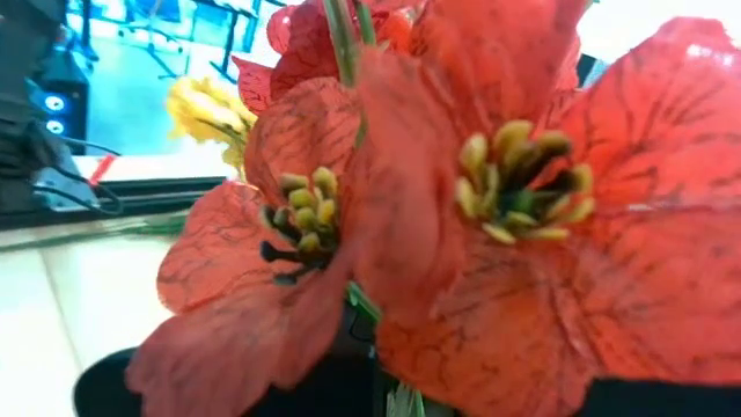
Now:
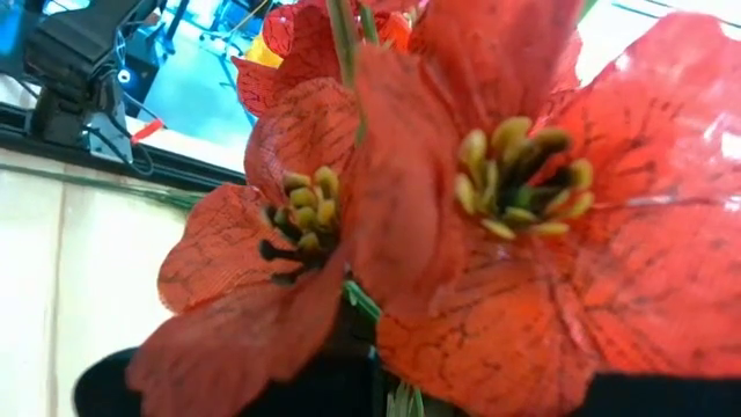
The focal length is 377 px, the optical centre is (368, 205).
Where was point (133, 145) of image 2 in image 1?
[93, 187]
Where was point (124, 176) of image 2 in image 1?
[96, 221]
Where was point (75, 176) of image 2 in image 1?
[48, 238]
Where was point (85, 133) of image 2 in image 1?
[38, 193]
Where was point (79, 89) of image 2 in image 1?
[12, 154]
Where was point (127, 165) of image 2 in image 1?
[94, 209]
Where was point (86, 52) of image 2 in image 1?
[3, 115]
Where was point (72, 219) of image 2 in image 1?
[62, 282]
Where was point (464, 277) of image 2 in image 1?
moved
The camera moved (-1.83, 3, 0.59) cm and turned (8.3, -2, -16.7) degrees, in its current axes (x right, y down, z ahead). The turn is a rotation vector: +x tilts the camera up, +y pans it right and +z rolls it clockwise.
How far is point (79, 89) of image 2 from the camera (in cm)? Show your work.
Match in image 1: (12, 154)
Lens distortion: small
Without the rotation = (12, 154) rotated by (-8.3, 2, 16.7) degrees = (65, 116)
Parallax in y = 116 − 89 = 27 px
Pixels from centre = 116 − 205 = -89 px
Depth = (focal length × move down − pixels from centre × move ahead) / parallax = (377 × 3 − (-89) × 0.59) / 27 = (1131 − (-52.51)) / 27 = 1183.51 / 27 = 43.8 cm
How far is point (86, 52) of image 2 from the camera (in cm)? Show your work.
Match in image 1: (3, 115)
Lens distortion: small
Without the rotation = (3, 115) rotated by (-8.3, 2, 16.7) degrees = (72, 81)
Parallax in y = 81 − 52 = 29 px
Pixels from centre = 81 − 205 = -124 px
Depth = (focal length × move down − pixels from centre × move ahead) / parallax = (377 × 3 − (-124) × 0.59) / 29 = (1131 − (-73.16)) / 29 = 1204.16 / 29 = 41.5 cm
